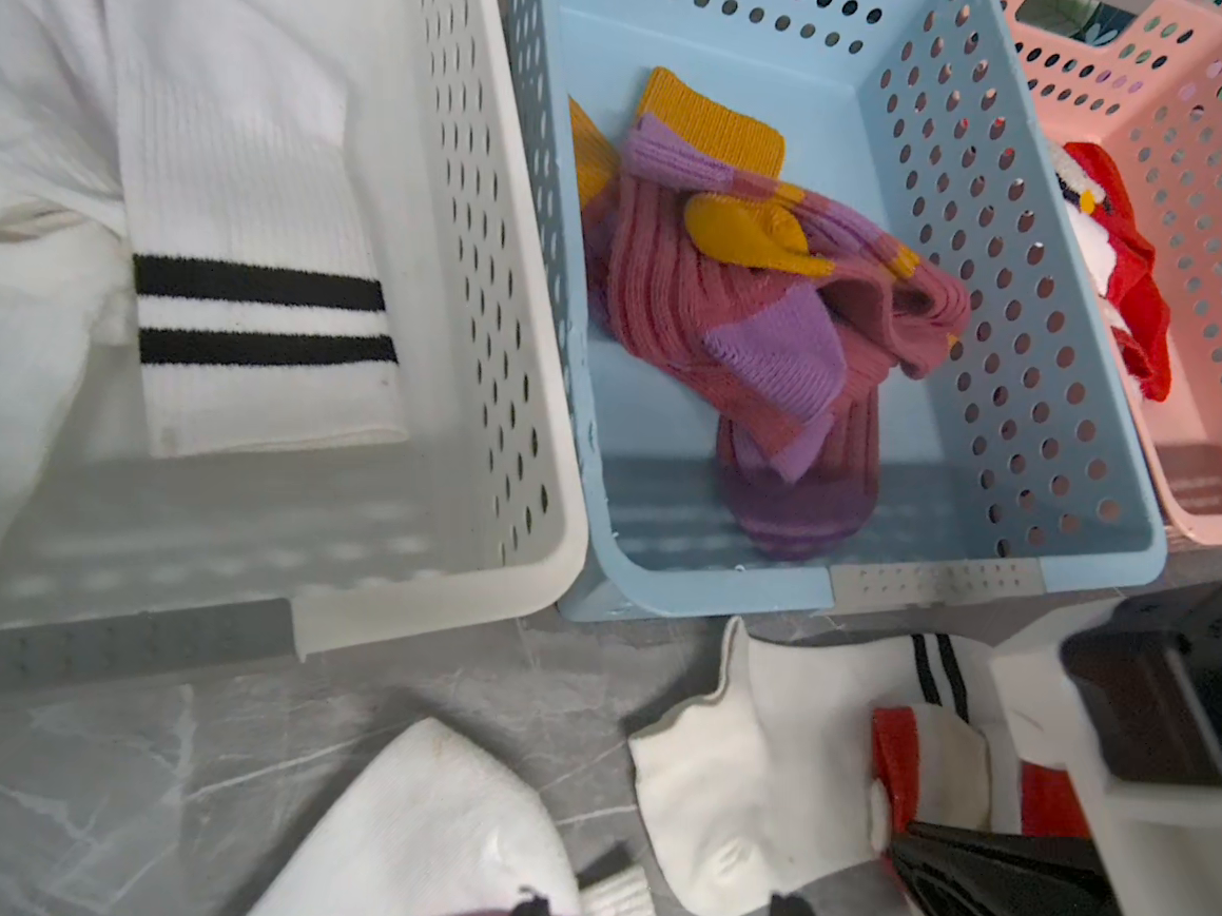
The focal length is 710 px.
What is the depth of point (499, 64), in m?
0.200
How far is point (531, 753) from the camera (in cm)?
23.2
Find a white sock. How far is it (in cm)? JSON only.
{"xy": [267, 351], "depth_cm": 21.6}
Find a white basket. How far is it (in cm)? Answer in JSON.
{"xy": [435, 531], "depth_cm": 23.6}
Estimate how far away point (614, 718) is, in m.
0.245
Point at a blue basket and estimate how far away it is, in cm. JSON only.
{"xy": [850, 43], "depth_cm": 36.3}
